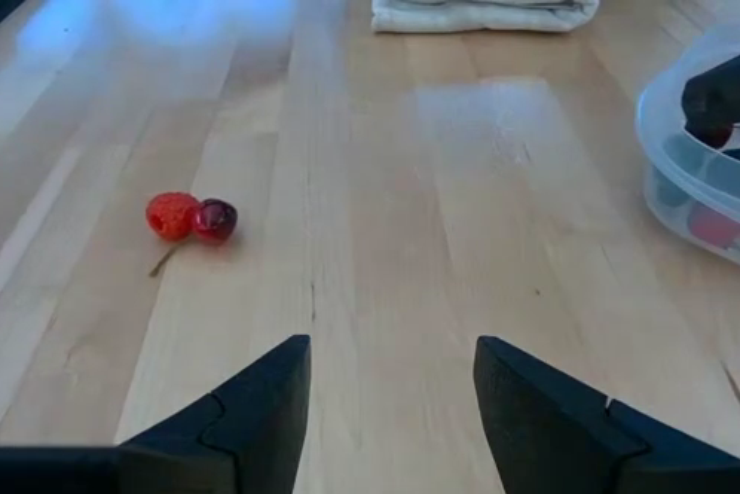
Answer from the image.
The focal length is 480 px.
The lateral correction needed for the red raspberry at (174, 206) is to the left.
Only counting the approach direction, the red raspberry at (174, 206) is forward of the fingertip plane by 14.0 cm.
